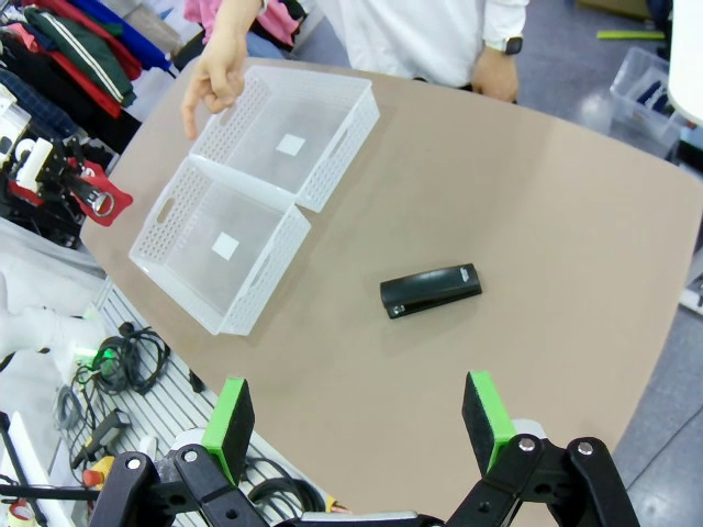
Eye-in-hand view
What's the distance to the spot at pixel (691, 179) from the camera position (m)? 0.386 meters
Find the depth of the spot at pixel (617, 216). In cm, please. 42.0 centimeters
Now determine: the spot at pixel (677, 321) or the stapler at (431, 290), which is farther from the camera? the spot at pixel (677, 321)
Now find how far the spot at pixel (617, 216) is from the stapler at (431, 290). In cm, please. 26.0 centimeters
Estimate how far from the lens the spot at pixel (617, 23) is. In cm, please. 145.6 centimeters
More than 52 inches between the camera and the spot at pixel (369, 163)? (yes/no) no
